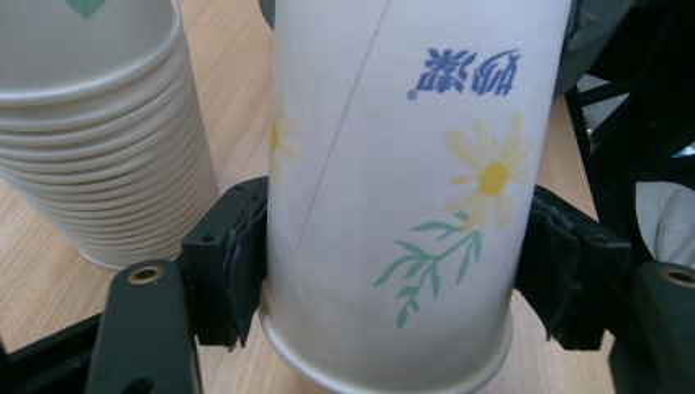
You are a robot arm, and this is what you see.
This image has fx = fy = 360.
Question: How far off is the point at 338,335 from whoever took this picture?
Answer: I'd estimate 7.6 centimeters.

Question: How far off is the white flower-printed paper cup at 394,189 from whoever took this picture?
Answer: I'd estimate 6.3 centimeters.

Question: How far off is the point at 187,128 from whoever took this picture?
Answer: I'd estimate 13.3 centimeters.

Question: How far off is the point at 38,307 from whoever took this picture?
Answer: I'd estimate 15.3 centimeters.

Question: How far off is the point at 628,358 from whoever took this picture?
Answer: I'd estimate 6.2 centimeters.

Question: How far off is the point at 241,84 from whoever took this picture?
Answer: I'd estimate 25.4 centimeters.

